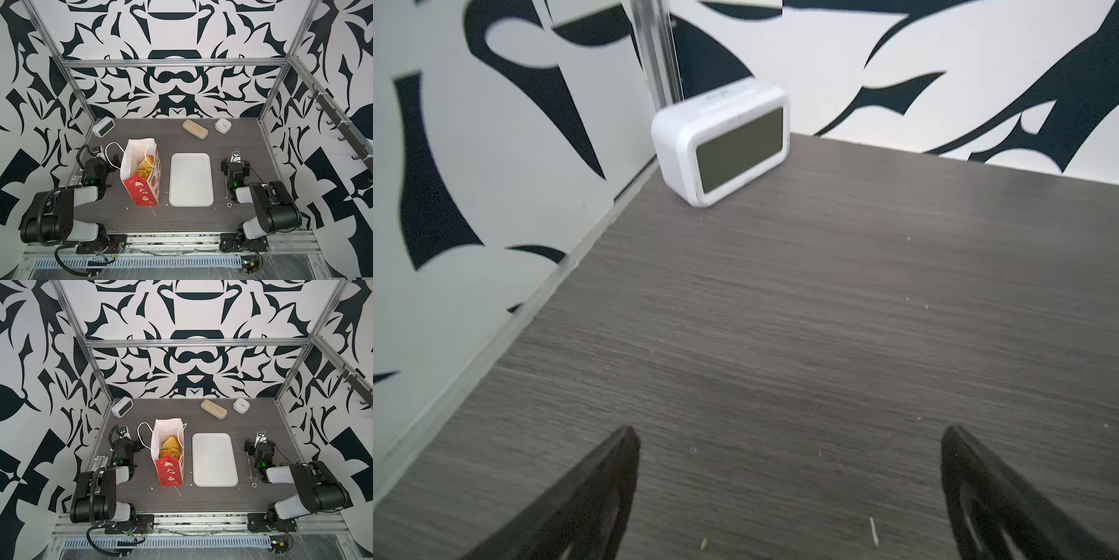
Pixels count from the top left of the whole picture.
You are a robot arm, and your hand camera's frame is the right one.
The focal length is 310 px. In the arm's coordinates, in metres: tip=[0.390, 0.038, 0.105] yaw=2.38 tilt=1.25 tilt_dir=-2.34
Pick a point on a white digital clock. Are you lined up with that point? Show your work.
White digital clock: at (729, 144)
Spot straight below the gripper: (774, 511)
Error right in the picture ≈ -0.047 m
Error up in the picture ≈ 0.248 m
Picture right, in the arm's axes = (cos(yaw), sin(yaw)) = (cos(2.38), sin(2.38)) = (-0.724, 0.690)
Picture up, in the arm's axes = (-sin(yaw), cos(yaw)) = (-0.690, -0.724)
Move = error right * picture right + error up * picture up = -0.047 * (-0.724, 0.690) + 0.248 * (-0.690, -0.724) = (-0.137, -0.212) m
Goal = tip + move = (0.390, 0.038) + (-0.137, -0.212) = (0.253, -0.174) m
Length of the move = sqrt((-0.137)^2 + (-0.212)^2) = 0.252 m
Lined up (within 0.02 m)? 0.252 >= 0.02, so no
